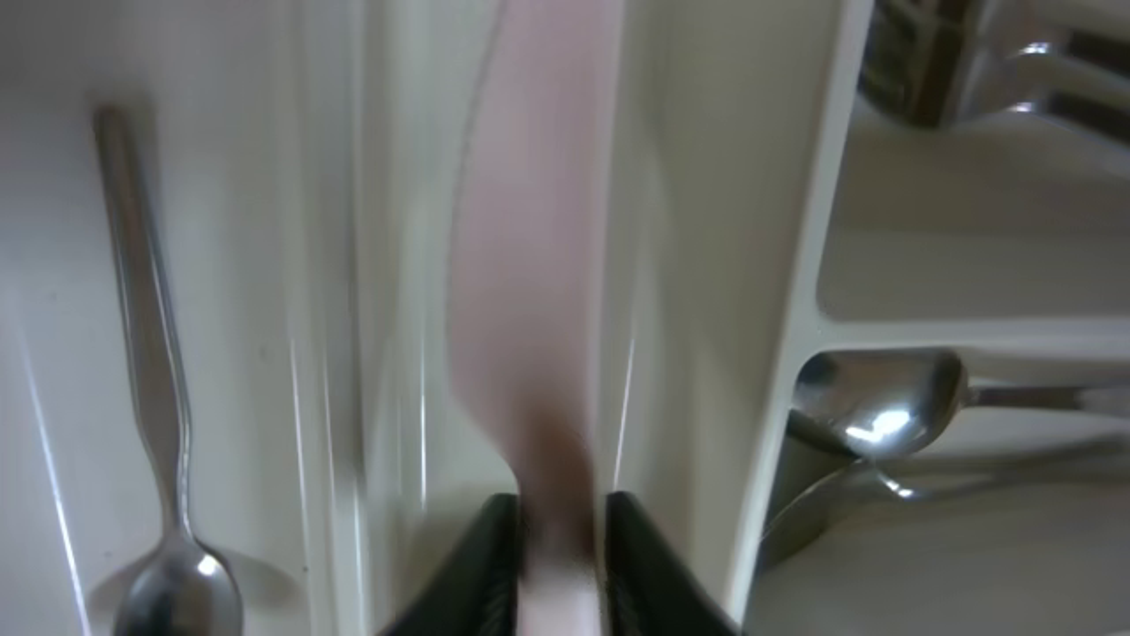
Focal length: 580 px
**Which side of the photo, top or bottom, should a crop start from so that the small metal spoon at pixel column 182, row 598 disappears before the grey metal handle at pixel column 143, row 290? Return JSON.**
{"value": "bottom"}

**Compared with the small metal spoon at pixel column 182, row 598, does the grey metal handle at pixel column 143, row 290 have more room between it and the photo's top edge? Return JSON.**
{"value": "no"}

